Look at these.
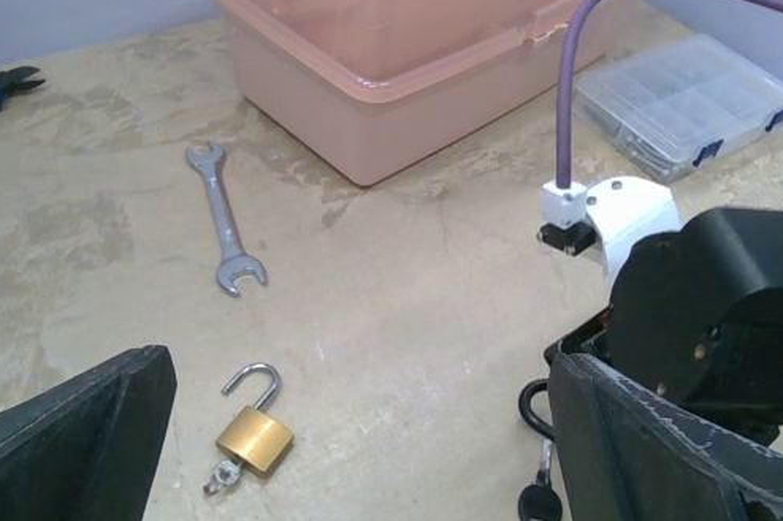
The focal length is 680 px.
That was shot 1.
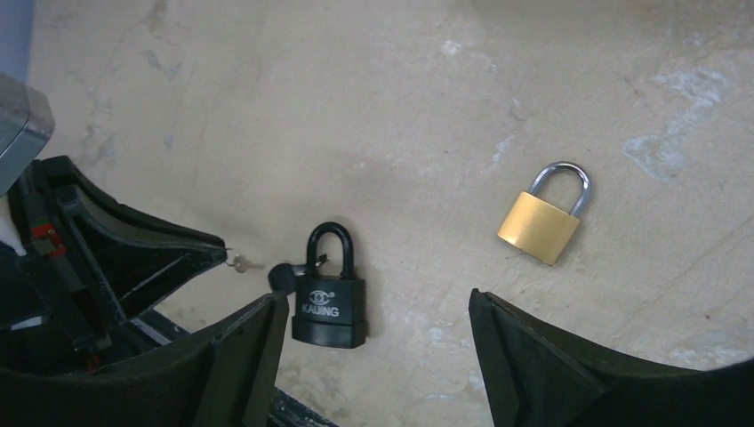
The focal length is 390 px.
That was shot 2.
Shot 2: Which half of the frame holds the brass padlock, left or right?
right
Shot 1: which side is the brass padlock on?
left
